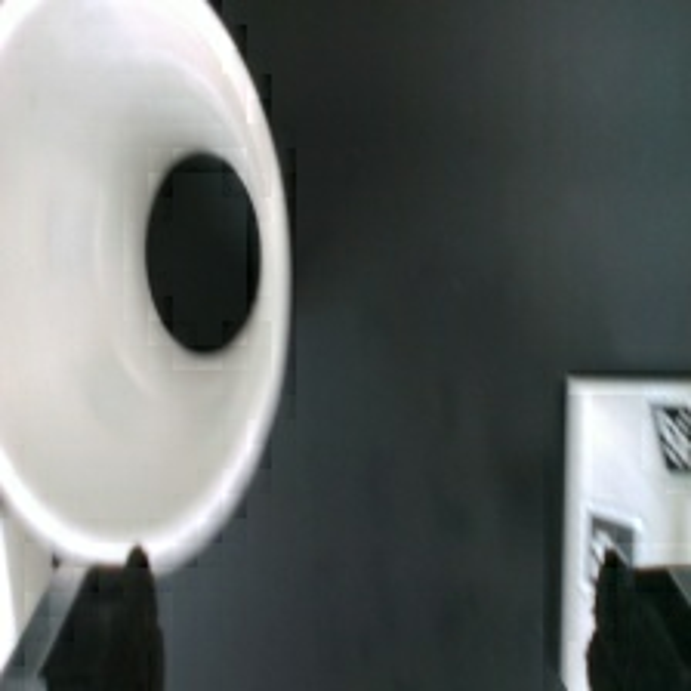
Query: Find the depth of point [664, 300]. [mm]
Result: Somewhere near 240 millimetres.
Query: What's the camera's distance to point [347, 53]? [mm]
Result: It's 226 millimetres away.
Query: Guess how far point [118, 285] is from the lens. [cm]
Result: Estimated at 19.9 centimetres.
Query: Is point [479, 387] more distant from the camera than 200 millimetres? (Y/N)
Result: Y
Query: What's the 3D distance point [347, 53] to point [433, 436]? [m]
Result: I get 0.110 metres.
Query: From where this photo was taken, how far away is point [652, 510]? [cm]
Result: Around 22.3 centimetres.
